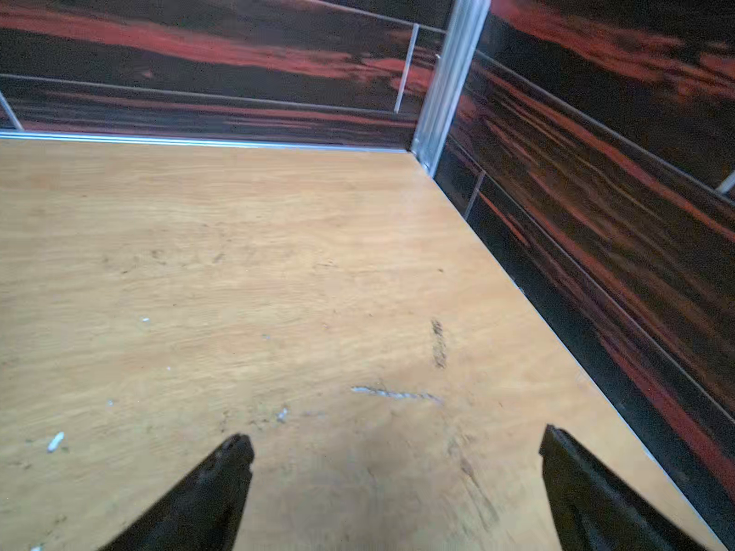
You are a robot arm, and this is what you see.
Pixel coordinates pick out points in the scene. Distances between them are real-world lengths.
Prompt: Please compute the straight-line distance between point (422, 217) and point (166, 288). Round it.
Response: Looks like 27 centimeters.

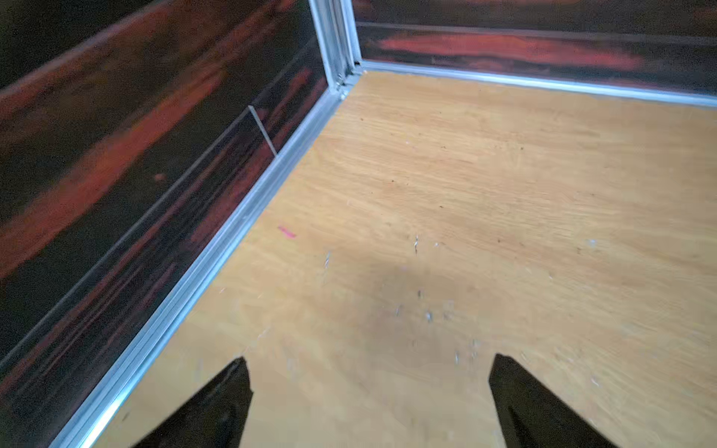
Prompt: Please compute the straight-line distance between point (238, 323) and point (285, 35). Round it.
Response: Looks like 33 centimeters.

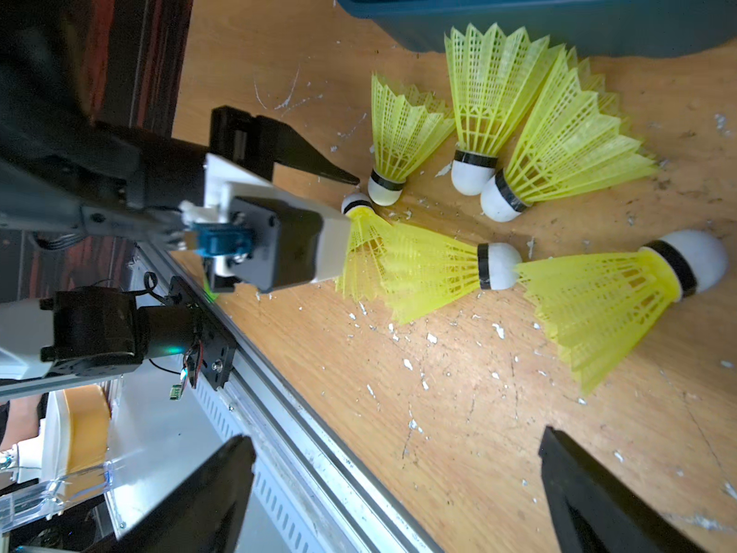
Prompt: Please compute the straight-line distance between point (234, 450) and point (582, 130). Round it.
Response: Looks like 17 centimeters.

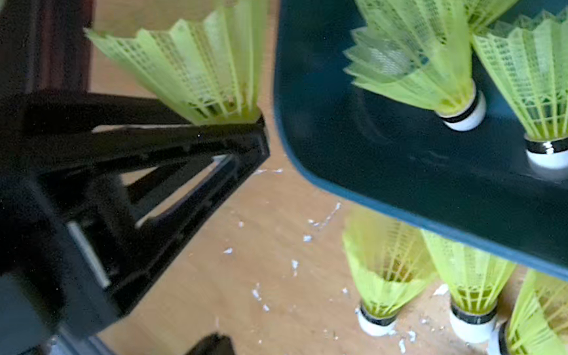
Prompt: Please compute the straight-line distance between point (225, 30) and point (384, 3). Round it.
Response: Looks like 8 centimeters.

